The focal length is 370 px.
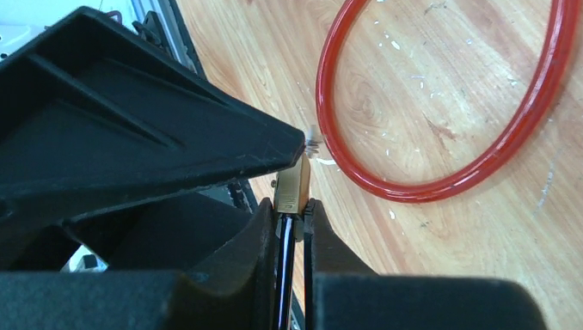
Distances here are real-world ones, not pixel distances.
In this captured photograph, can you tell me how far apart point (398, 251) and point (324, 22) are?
200mm

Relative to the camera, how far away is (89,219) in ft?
0.53

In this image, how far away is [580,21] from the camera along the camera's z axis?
0.19 meters

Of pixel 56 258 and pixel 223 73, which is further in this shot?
pixel 223 73

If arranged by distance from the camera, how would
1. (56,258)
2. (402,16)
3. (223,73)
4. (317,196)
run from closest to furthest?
(56,258), (402,16), (317,196), (223,73)

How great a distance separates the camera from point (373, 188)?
274 millimetres

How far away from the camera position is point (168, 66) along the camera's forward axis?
0.12 metres

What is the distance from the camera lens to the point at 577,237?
19.0 centimetres

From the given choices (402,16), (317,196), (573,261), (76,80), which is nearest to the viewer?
(76,80)

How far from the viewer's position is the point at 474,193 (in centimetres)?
22.9

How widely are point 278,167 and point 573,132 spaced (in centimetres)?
17.4

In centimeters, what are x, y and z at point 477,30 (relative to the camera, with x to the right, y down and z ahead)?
(11.7, -8.5, 22.4)

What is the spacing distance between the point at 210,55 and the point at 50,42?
36.3 cm

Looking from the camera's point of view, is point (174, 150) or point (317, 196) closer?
point (174, 150)

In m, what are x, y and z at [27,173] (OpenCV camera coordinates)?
(-0.072, 0.002, 0.104)

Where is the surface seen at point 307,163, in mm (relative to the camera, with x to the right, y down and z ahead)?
(6, -1, 139)

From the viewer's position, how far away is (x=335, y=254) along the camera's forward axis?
0.293 ft

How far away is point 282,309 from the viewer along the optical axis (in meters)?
0.11

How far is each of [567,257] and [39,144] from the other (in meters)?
0.24

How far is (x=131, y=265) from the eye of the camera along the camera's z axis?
17.4cm

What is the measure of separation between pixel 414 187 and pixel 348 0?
15.4cm

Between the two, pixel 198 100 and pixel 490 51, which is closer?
pixel 198 100

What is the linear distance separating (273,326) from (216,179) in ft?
0.14
